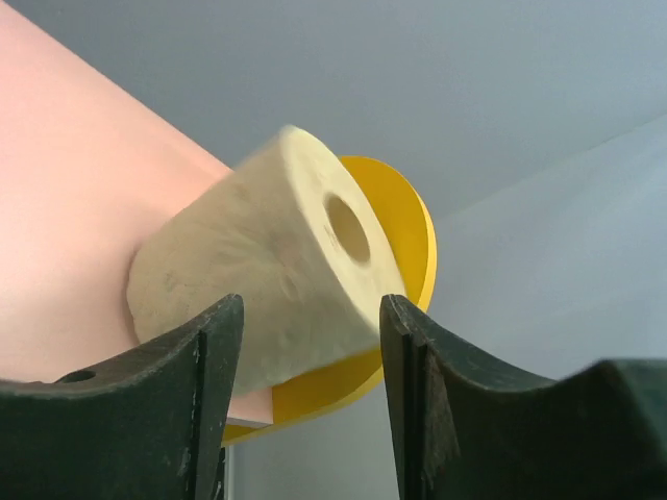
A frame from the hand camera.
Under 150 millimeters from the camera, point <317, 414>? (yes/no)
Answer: No
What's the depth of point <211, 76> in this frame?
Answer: 497 millimeters
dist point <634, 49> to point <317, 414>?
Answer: 589 millimeters
